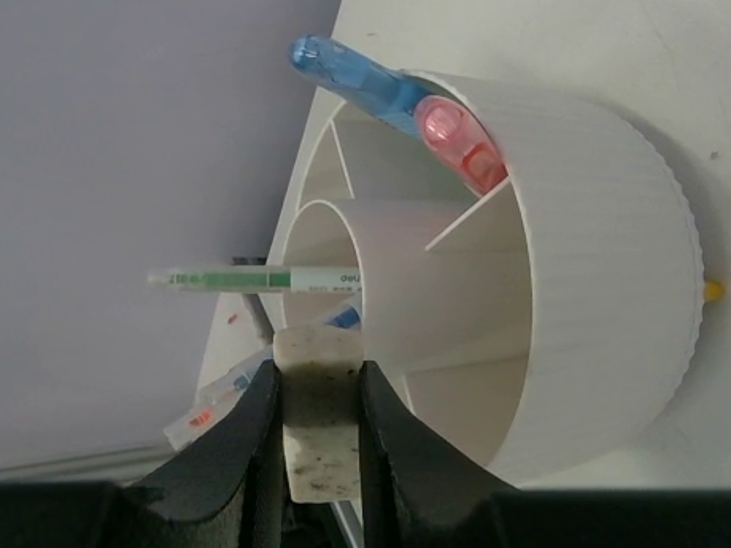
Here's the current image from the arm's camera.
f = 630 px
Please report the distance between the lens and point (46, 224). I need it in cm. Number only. 50.2
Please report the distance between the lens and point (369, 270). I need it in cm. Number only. 18.3
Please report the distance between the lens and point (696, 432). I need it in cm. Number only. 22.2
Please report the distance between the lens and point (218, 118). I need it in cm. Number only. 50.5
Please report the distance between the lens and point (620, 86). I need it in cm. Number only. 24.3
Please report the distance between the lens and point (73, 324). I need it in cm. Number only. 58.7
